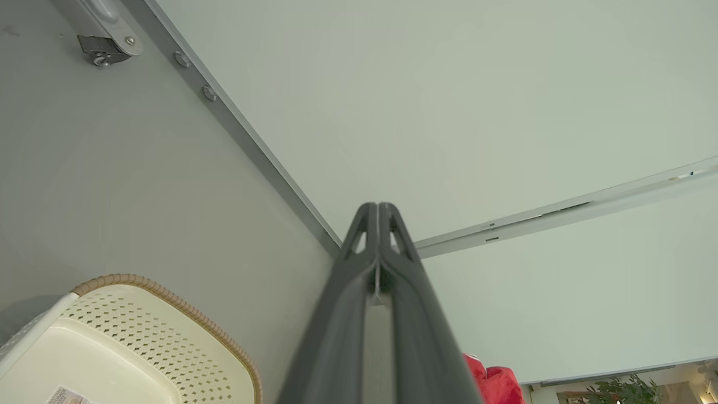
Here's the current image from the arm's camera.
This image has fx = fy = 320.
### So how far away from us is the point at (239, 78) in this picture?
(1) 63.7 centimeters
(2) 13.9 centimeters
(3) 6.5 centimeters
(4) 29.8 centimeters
(1) 63.7 centimeters

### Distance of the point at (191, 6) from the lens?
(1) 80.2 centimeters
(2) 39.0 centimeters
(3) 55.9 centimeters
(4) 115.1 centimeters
(3) 55.9 centimeters

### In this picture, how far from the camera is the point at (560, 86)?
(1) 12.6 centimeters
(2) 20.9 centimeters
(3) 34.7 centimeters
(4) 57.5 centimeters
(4) 57.5 centimeters

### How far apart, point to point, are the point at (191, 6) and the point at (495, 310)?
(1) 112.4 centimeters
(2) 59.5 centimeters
(1) 112.4 centimeters

